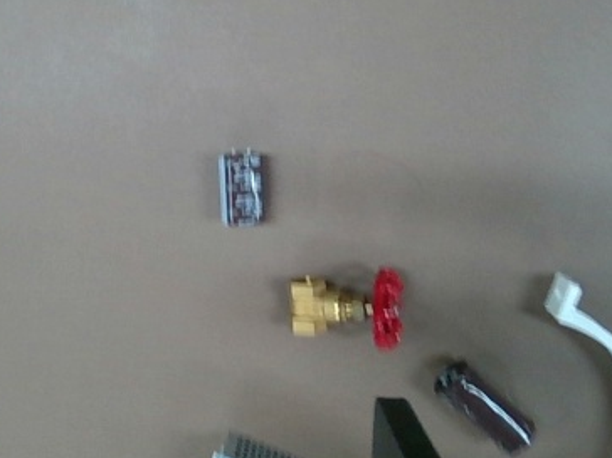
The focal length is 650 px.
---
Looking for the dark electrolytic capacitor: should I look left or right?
right
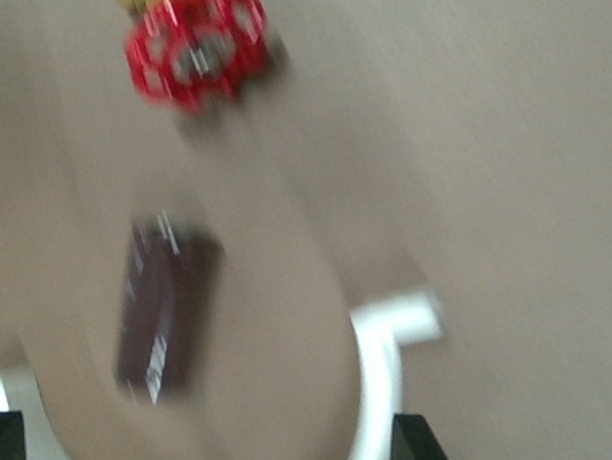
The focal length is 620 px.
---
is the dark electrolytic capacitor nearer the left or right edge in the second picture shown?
left
